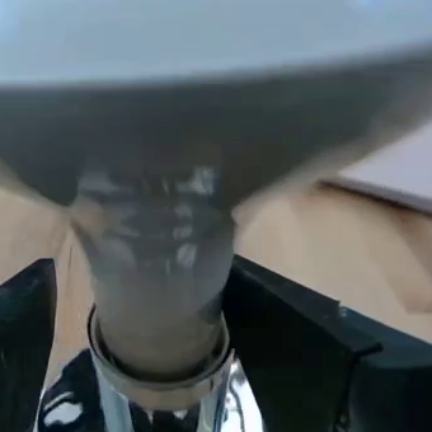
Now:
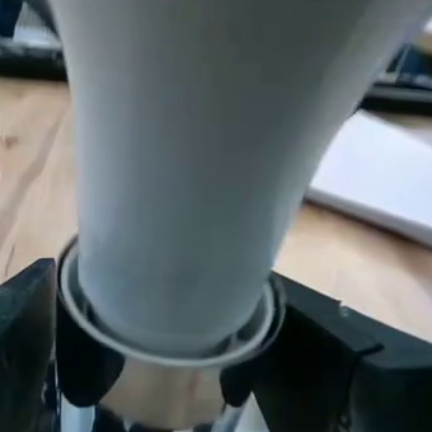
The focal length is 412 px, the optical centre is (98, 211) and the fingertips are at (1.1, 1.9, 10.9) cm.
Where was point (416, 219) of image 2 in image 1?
[413, 191]
